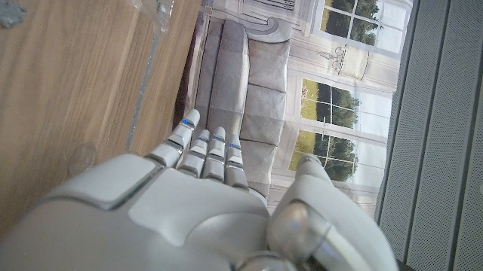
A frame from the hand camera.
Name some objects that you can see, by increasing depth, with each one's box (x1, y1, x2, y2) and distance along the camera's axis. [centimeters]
1. clear plastic piece: [68, 142, 97, 177], 21.4 cm
2. grey perforated panel: [380, 0, 448, 261], 129.8 cm

